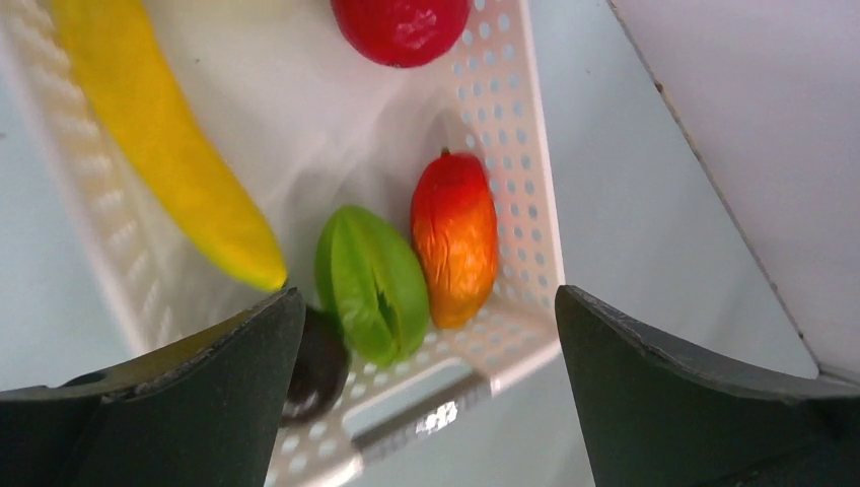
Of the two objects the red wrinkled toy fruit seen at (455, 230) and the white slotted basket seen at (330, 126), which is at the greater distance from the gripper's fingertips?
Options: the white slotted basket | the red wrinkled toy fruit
the white slotted basket
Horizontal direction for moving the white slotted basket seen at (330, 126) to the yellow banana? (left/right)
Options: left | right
left
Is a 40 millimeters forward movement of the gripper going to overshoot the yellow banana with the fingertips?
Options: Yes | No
No
